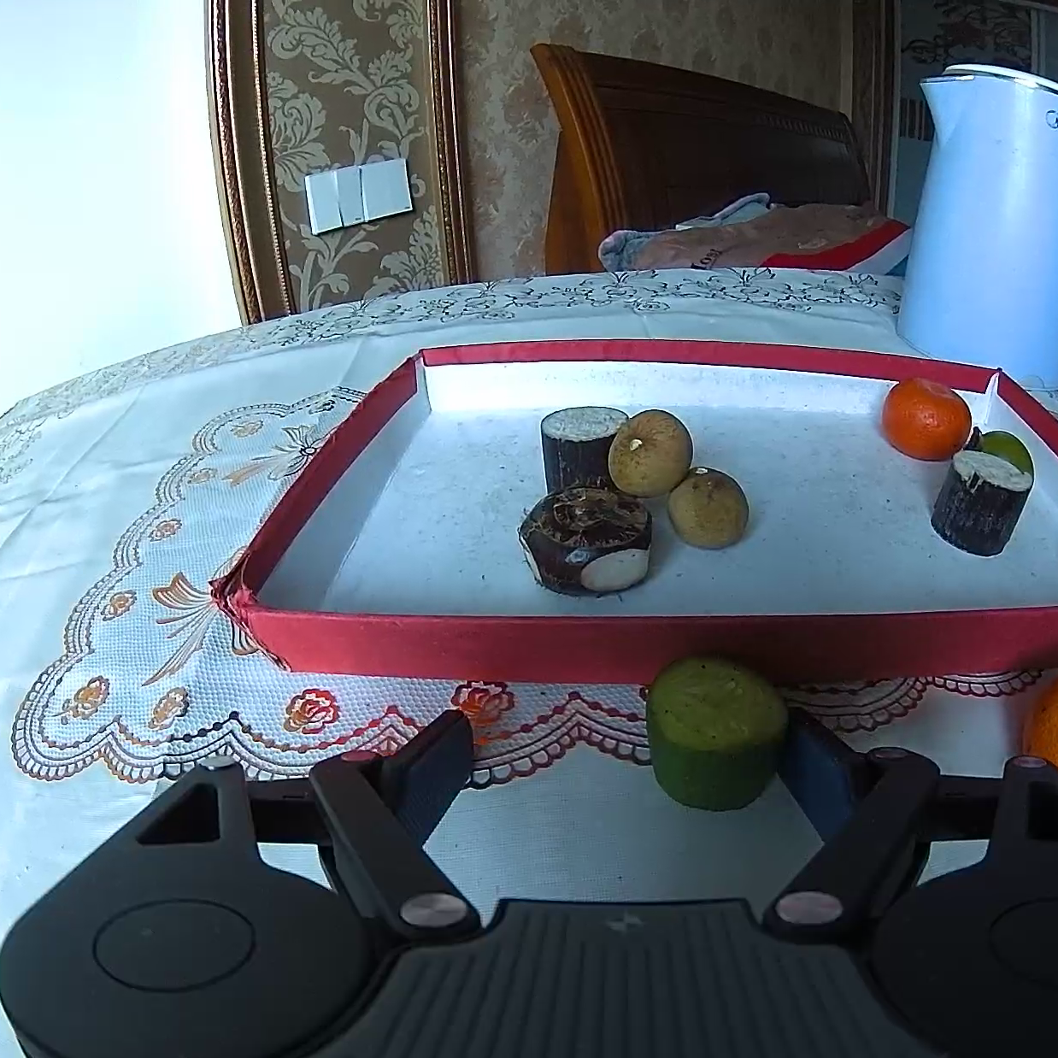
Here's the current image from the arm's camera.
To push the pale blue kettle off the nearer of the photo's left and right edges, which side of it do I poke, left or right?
left

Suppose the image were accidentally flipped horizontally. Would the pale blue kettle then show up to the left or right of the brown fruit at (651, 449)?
left

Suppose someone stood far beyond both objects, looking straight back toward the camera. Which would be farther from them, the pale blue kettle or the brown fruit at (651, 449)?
the brown fruit

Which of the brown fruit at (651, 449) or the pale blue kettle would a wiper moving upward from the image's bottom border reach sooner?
the brown fruit

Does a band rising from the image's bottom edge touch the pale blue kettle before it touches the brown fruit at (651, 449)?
no

